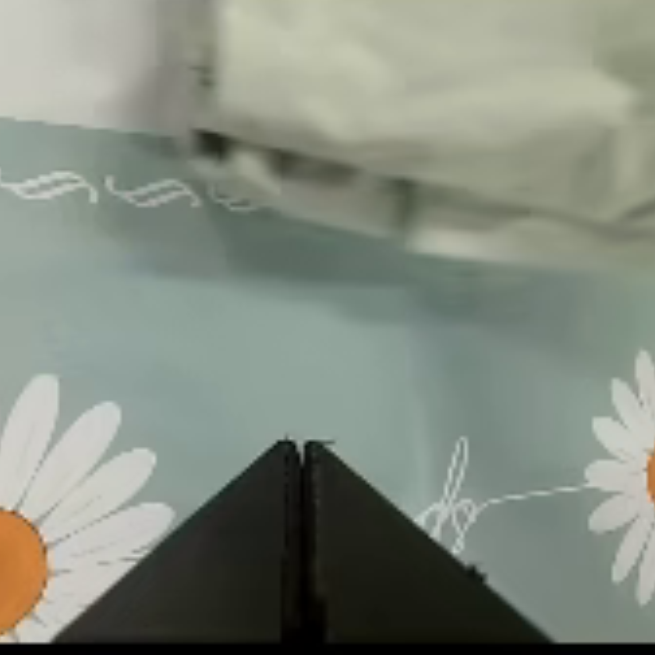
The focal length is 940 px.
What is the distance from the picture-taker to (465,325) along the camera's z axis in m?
0.372

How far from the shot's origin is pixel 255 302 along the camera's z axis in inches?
12.60

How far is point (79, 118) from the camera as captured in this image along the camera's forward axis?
0.288 meters

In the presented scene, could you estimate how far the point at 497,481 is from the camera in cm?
37.9

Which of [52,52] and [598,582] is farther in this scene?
[598,582]

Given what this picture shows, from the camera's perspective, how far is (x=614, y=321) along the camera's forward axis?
420 millimetres

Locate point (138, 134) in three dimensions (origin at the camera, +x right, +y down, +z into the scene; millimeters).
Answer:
(-60, -62, 298)

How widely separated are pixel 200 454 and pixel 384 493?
0.077 m

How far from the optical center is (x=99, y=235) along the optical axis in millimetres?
290

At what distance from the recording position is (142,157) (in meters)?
0.298

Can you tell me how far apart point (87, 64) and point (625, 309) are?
0.851 feet

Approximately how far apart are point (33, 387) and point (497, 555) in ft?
0.654

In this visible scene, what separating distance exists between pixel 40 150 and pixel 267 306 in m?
0.090

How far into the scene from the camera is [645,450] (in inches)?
16.94

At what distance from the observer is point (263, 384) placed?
32.1 centimetres

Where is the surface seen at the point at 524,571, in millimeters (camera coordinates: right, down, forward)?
(81, 100, 386)

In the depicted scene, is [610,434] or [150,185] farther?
[610,434]

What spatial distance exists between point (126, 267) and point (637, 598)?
0.916ft

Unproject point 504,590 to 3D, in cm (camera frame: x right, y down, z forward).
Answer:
(7.2, 10.7, 38.0)

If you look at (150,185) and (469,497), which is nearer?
(150,185)

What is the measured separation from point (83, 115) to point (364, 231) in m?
0.107
